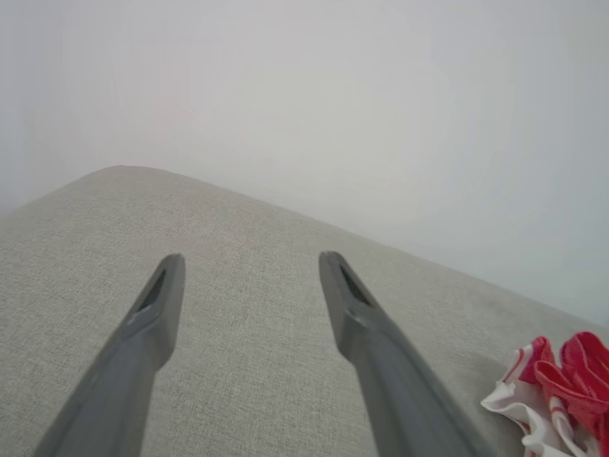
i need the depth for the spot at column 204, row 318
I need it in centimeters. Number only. 27.1
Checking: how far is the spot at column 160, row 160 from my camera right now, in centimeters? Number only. 64.3
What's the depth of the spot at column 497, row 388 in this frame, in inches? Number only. 11.6
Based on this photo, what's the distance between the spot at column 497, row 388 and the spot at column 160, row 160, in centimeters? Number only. 62.2
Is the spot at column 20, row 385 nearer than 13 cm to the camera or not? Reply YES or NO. NO
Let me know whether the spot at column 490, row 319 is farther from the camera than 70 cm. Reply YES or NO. NO
